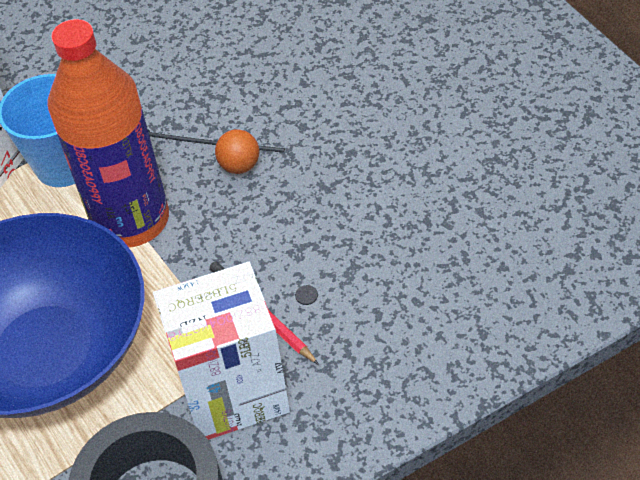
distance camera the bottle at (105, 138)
0.869 metres
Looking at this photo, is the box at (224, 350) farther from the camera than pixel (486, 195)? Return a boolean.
False
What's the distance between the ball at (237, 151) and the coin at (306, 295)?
0.150 metres
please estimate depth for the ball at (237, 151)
0.994 metres
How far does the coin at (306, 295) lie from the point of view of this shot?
0.936 metres
